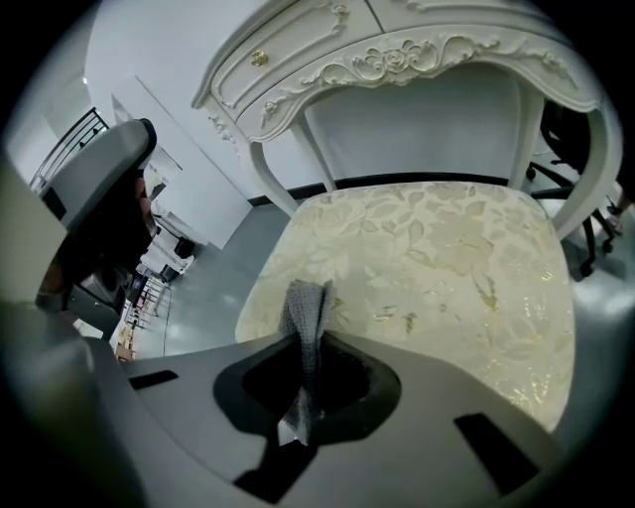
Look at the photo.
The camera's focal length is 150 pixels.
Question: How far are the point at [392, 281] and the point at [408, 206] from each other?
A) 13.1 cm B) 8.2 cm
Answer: B)

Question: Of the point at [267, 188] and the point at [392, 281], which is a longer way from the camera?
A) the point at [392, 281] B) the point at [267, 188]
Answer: B)

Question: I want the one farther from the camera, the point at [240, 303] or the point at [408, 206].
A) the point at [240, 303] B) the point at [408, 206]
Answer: A)

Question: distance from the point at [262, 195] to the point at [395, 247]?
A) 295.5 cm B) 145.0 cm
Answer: B)

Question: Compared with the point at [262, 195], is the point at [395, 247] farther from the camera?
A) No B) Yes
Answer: A)

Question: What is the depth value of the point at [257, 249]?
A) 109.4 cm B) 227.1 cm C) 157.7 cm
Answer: A)

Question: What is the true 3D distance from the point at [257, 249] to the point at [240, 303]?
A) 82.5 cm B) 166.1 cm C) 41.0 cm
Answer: C)

